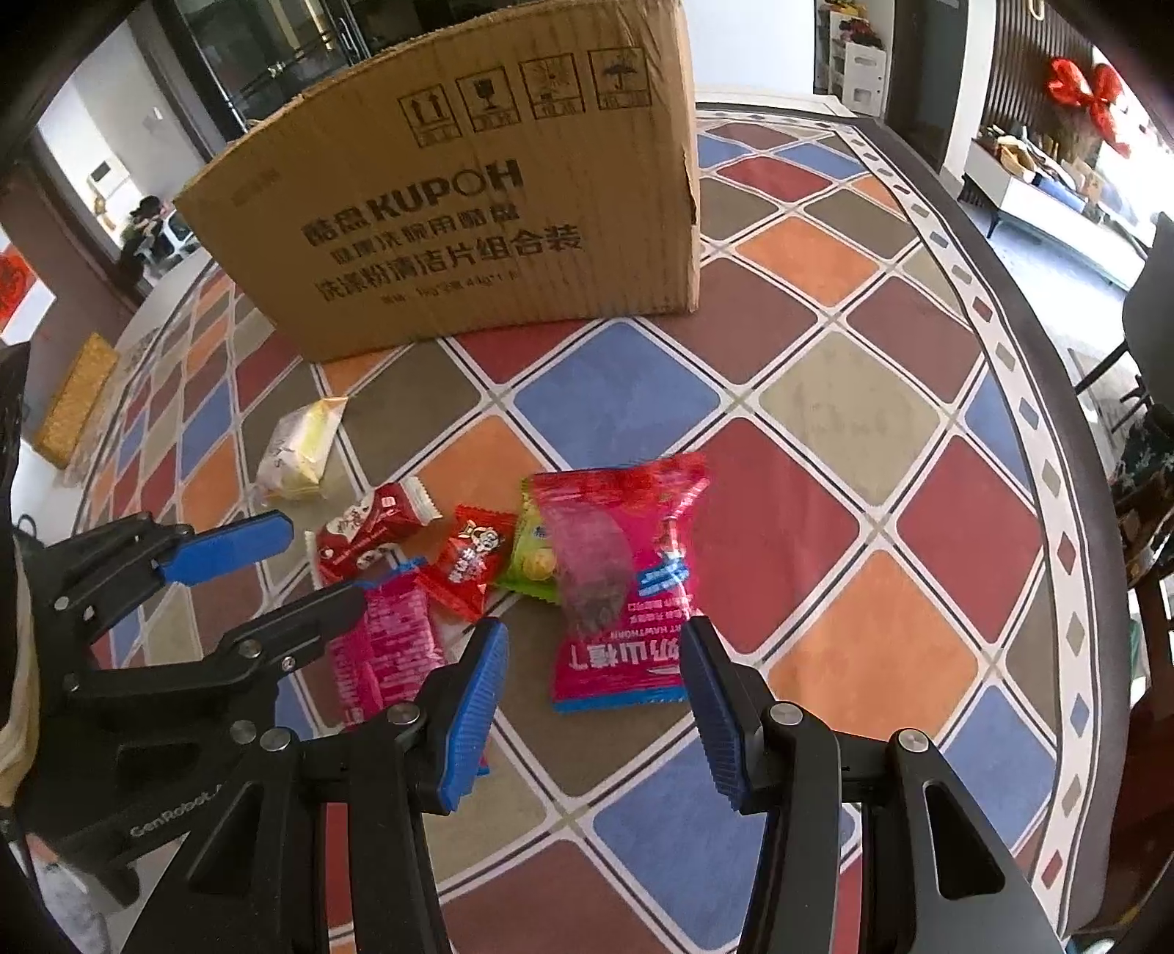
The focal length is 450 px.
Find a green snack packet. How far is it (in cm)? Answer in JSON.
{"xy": [532, 564], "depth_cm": 14.7}
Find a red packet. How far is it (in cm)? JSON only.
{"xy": [458, 581], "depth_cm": 15.0}
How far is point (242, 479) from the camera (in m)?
0.21
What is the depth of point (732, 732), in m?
0.07
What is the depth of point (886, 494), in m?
0.15
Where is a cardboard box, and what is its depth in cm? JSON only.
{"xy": [507, 166], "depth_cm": 12.5}
